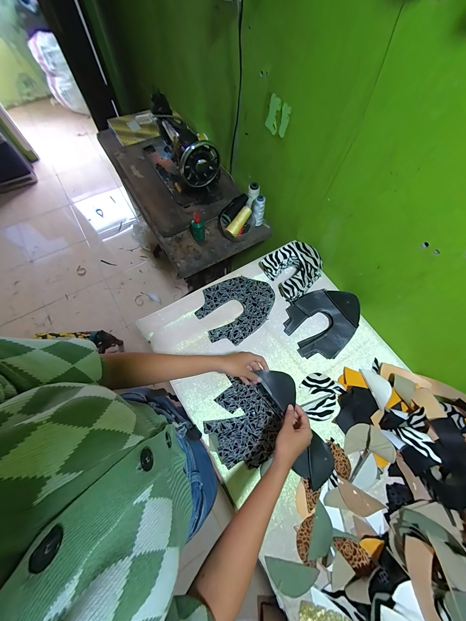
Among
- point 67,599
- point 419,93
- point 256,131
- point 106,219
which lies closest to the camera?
point 67,599

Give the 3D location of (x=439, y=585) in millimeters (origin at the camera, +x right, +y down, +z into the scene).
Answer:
(393, 525, 427)

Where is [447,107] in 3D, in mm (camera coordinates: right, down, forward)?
(328, -310, 342)

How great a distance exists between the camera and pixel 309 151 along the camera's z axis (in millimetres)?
598

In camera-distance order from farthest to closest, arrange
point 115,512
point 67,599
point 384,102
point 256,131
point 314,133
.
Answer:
point 256,131 → point 314,133 → point 384,102 → point 115,512 → point 67,599

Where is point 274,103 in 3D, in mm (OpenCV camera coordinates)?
(113, -571, 617)

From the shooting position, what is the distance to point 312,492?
530 mm

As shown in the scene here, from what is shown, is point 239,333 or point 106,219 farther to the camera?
point 106,219

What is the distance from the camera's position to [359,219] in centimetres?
56.8

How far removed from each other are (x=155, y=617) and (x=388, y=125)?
733 millimetres

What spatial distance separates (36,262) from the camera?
5.084 feet

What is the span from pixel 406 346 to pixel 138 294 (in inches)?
56.60

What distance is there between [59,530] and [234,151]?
104.1 centimetres

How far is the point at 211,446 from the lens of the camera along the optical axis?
21.98 inches

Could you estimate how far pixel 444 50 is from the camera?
31.6 centimetres

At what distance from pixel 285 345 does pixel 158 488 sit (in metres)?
0.493

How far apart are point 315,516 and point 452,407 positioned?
43.4 centimetres

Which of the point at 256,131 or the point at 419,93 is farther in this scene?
the point at 256,131

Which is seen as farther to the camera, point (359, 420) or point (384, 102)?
point (359, 420)

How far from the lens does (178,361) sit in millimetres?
452

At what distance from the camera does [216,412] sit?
593 millimetres

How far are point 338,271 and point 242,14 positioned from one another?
26.37 inches

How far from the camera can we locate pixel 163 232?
2.571ft
